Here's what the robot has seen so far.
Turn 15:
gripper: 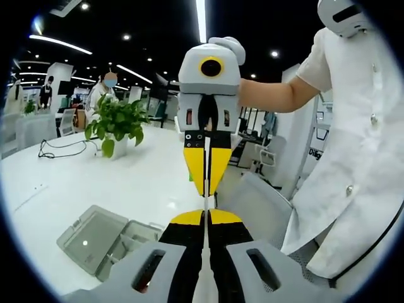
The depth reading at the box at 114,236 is 0.18 m.
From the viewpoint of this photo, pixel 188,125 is 0.15 m away.
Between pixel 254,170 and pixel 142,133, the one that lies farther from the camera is pixel 254,170.
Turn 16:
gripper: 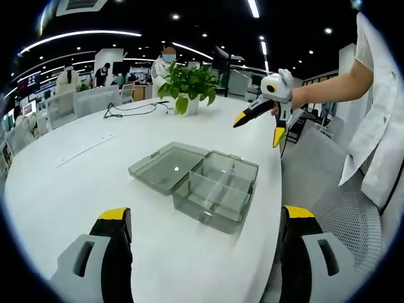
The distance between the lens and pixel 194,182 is 0.24 m.
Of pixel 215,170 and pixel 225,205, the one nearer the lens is pixel 225,205.
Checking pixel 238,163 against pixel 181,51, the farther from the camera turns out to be pixel 181,51.
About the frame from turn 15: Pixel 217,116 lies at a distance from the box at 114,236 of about 0.29 m.
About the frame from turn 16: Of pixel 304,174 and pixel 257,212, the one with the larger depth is pixel 304,174.
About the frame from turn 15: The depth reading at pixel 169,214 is 0.33 m.
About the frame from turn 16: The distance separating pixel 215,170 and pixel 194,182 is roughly 0.10 m.
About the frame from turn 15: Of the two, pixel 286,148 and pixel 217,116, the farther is pixel 286,148.
